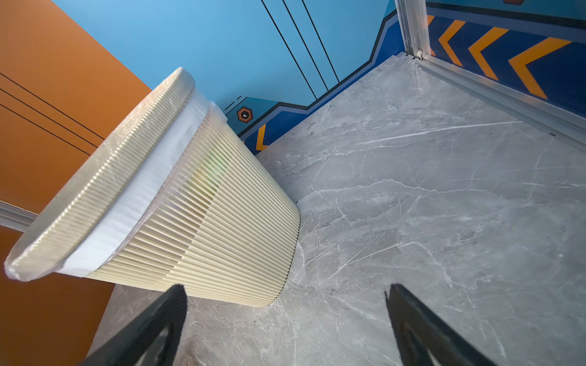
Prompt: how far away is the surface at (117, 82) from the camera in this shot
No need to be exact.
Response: About 48 centimetres

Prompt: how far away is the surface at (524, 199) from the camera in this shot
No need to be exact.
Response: About 24 centimetres

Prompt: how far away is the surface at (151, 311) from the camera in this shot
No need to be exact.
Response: About 8 centimetres

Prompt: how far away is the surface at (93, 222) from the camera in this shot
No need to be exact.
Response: About 16 centimetres

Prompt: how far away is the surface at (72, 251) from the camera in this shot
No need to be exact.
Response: About 16 centimetres

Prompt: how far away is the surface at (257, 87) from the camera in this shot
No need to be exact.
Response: About 54 centimetres

